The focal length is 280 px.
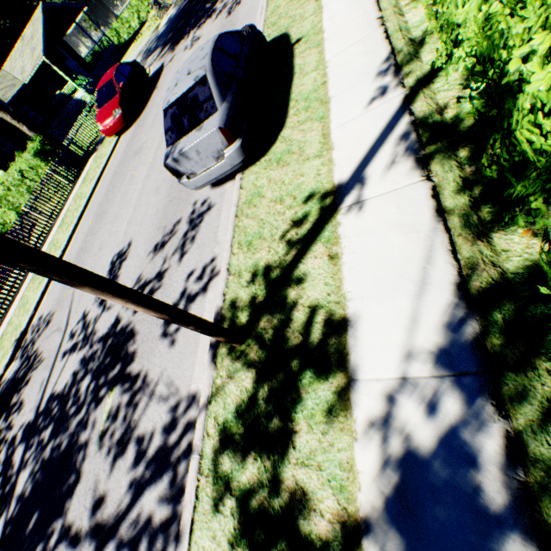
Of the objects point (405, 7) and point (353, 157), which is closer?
point (353, 157)

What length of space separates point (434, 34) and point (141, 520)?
800 centimetres

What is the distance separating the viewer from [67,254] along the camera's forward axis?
1035 centimetres

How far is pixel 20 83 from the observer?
27.6m

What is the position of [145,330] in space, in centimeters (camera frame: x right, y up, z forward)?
(-254, -107, 537)

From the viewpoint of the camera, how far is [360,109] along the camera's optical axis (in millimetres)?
4480

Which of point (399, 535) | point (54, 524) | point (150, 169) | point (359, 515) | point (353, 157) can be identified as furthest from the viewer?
point (150, 169)

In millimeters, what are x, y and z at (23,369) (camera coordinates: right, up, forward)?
(-7188, -2691, 7863)

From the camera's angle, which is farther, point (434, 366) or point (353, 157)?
point (353, 157)

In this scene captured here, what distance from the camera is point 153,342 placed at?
505 centimetres

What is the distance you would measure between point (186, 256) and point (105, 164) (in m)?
10.5

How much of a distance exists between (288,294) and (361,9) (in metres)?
6.52

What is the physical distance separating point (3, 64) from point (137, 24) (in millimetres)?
20706

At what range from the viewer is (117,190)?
10250 mm

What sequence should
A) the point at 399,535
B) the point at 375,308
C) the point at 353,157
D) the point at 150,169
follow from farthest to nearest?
the point at 150,169 → the point at 353,157 → the point at 375,308 → the point at 399,535

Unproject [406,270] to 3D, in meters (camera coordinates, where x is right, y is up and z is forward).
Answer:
(1.40, 0.05, 2.95)

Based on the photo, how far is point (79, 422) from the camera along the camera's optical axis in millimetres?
5246

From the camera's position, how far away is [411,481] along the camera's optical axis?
2.20 m

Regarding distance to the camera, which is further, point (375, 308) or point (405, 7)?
point (405, 7)

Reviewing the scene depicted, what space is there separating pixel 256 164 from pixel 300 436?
15.6 ft

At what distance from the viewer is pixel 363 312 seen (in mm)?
3010

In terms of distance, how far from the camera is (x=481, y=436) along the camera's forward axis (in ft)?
6.88

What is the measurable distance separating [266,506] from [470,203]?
3.73 meters
